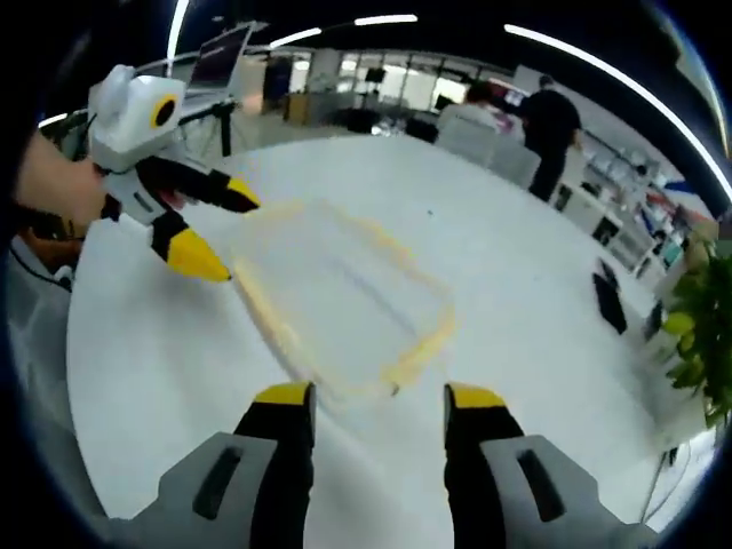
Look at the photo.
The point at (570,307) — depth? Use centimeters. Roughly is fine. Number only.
29
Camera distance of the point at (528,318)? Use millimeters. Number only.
257
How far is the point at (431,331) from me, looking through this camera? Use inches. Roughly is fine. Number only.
9
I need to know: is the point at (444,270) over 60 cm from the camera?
no
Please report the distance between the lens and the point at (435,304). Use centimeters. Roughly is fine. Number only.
25
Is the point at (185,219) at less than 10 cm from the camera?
no
